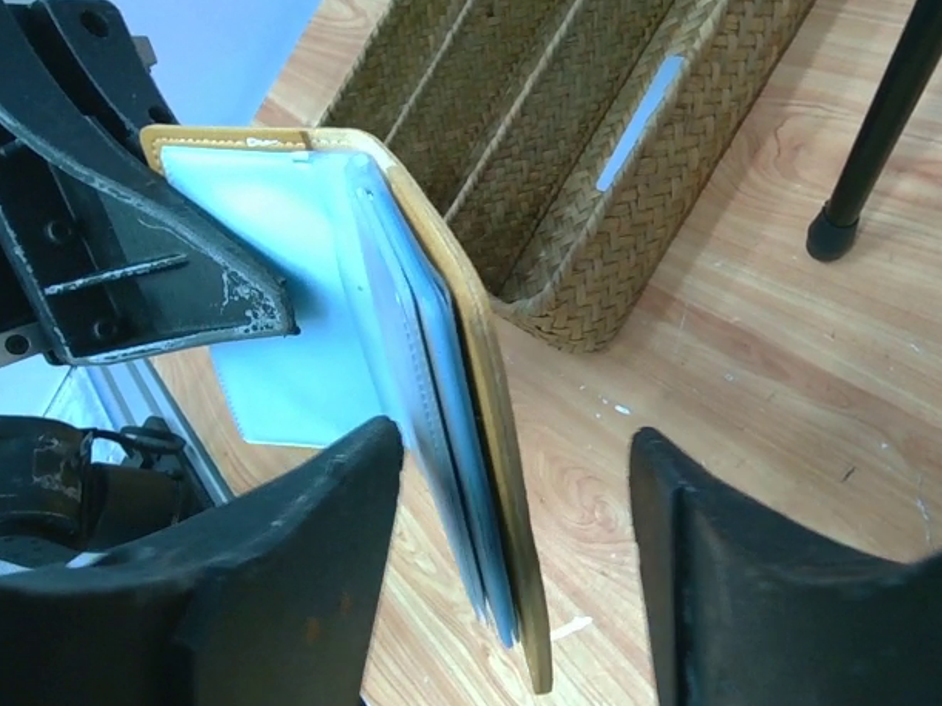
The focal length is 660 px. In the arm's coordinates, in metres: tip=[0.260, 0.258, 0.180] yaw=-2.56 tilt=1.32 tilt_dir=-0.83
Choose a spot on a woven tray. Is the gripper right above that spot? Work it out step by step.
Woven tray: at (538, 76)
Spot straight below the gripper: (512, 433)
Gap right in the picture ≈ -0.056 m (as if seen from straight overhead; perspective puts the point's pixel right of the landing spot)
Gap up in the picture ≈ 0.220 m
Picture right, in the arm's axes = (cos(yaw), sin(yaw)) = (cos(-2.56), sin(-2.56)) = (-0.836, -0.549)
Picture up, in the arm's axes = (-sin(yaw), cos(yaw)) = (0.549, -0.836)
Move = gap right * picture right + gap up * picture up = -0.056 * (-0.836, -0.549) + 0.220 * (0.549, -0.836) = (0.168, -0.153) m
Target = tip + move = (0.260, 0.258) + (0.168, -0.153) = (0.428, 0.105) m
Distance to move = sqrt(0.168^2 + (-0.153)^2) = 0.227 m
Lined up (within 0.02 m)? 0.227 >= 0.02, so no
